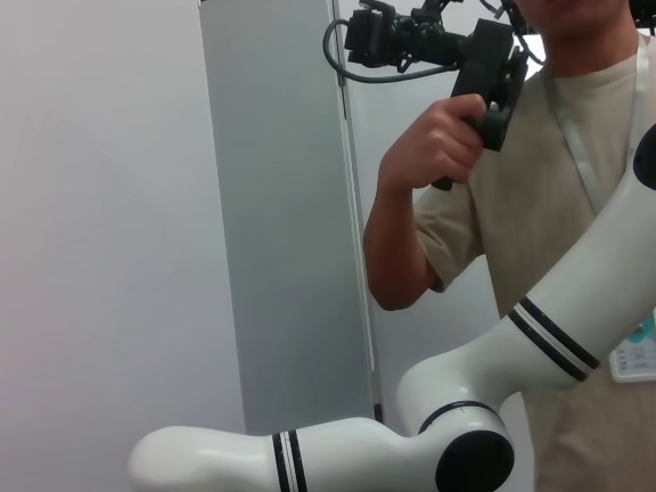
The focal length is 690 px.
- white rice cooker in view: no
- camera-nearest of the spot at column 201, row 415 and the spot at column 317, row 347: the spot at column 201, row 415
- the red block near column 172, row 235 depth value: not in this picture
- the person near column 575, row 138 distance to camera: 32 in
